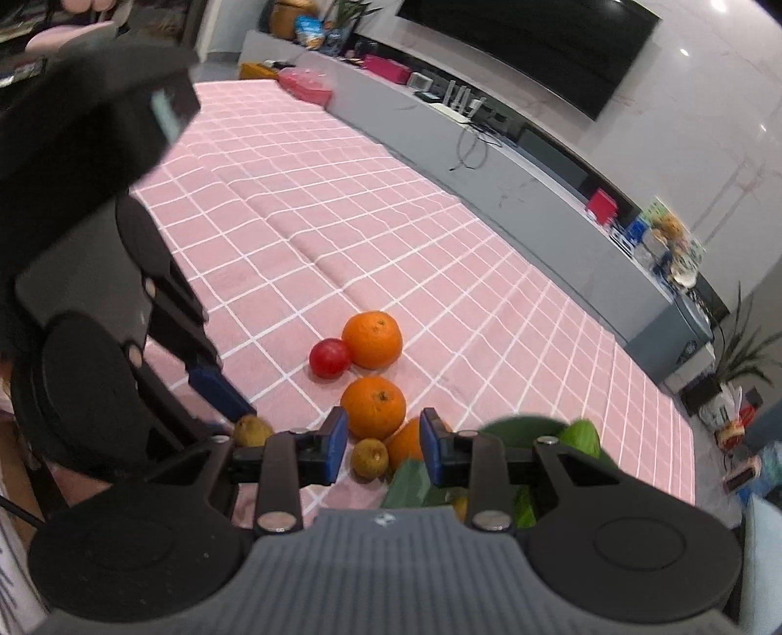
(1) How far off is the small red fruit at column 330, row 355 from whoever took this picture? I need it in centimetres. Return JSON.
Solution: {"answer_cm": 25.2}
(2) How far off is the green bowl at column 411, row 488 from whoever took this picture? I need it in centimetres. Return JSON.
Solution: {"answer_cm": 14.8}
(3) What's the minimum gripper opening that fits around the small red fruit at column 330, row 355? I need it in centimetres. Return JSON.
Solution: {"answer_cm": 2.9}
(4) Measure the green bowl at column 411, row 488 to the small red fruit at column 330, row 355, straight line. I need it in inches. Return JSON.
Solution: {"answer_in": 5.0}
